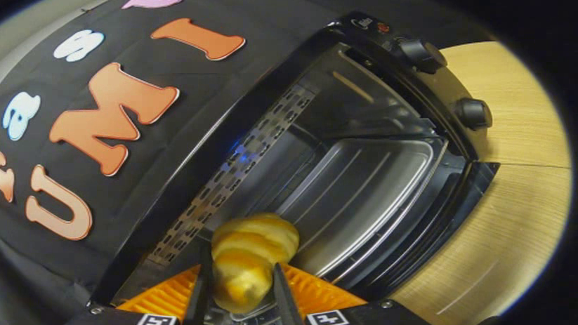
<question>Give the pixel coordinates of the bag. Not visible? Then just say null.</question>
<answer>null</answer>
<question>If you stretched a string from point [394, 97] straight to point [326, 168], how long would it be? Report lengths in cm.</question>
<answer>Roughly 12.0 centimetres in a straight line.</answer>
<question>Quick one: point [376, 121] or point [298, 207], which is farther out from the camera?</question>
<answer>The farther one is point [298, 207].</answer>
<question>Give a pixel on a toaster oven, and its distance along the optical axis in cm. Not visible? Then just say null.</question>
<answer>[344, 158], 22.8 centimetres</answer>
